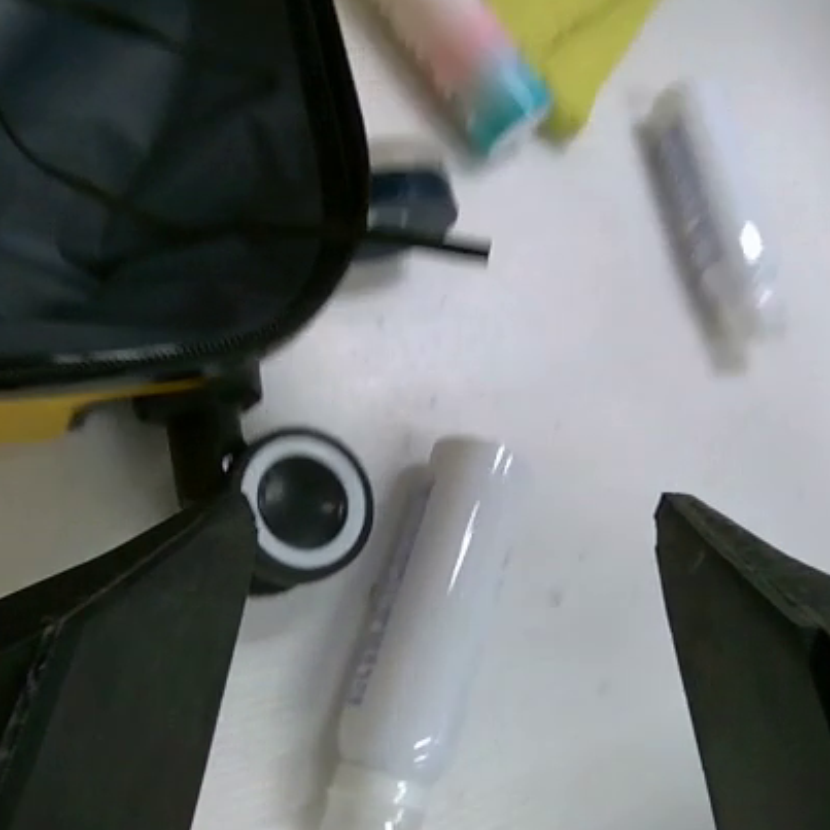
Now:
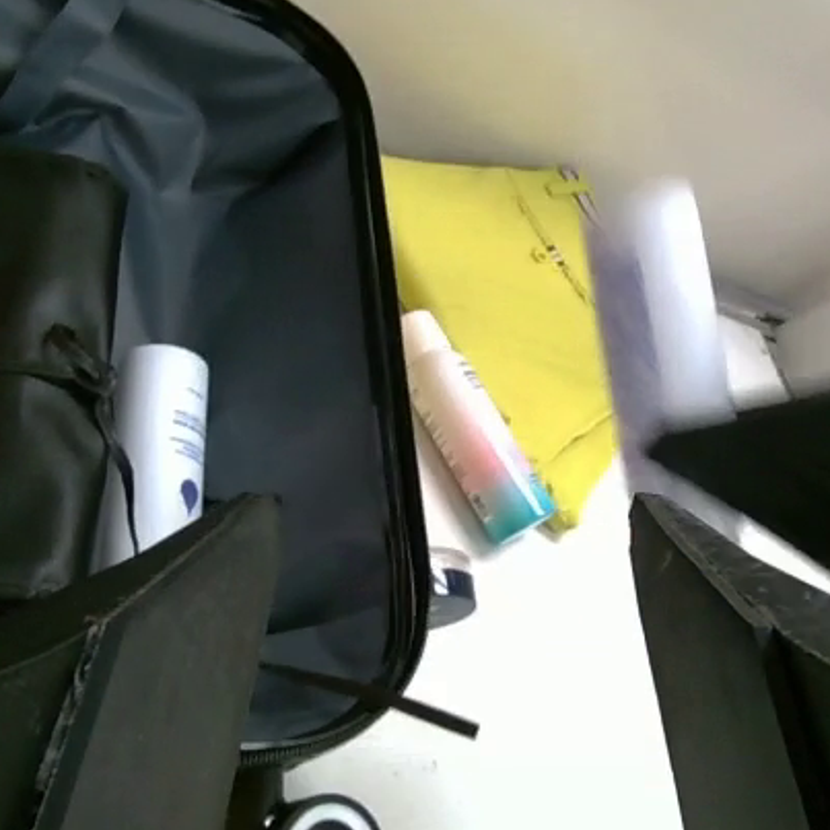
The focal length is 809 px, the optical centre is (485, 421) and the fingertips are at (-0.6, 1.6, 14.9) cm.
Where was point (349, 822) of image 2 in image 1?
[322, 457]
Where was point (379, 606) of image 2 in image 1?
[312, 200]
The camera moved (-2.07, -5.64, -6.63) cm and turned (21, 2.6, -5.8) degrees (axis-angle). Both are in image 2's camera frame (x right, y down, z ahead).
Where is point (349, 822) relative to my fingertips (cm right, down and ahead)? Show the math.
In image 1: (322, 457)
Lens distortion: small
Without the rotation = (322, 457) rotated by (-21, -2.6, 5.8) degrees = (248, 754)
Shift in x = 248 - 349 = -101 px
Pixels from centre = 248 - 485 = -237 px
Depth = (focal length * move right - pixels from centre * move ahead) / shift = (809 * (-2.07) - (-237) * (-6.63)) / (-101) = (-1674.63 - 1571.31) / (-101) = -3245.94 / (-101) = 32.1 cm
Right of the camera ≈ -5.5 cm
Down from the camera ≈ 16.1 cm
From the fingertips = (right, down, depth) - fingertips = (-5.5, 16.1, 32.1) - (-0.6, 1.6, 14.9) = (-4.9, 14.5, 17.2) cm
Between the fingers? no
